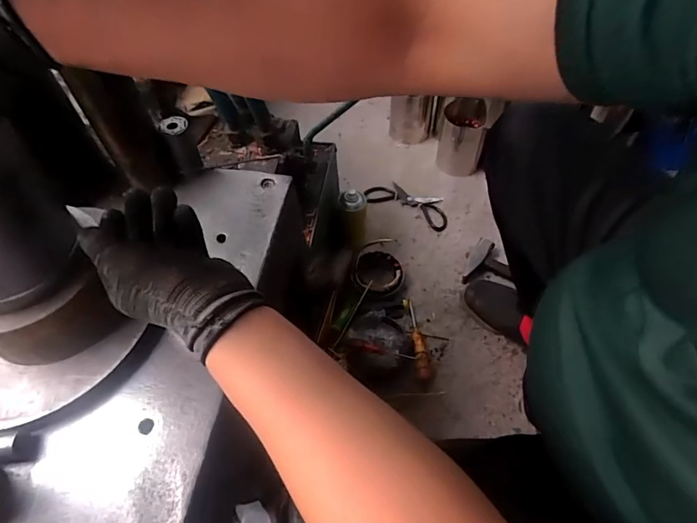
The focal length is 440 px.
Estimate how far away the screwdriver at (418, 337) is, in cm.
91.6
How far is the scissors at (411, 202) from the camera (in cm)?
115.6
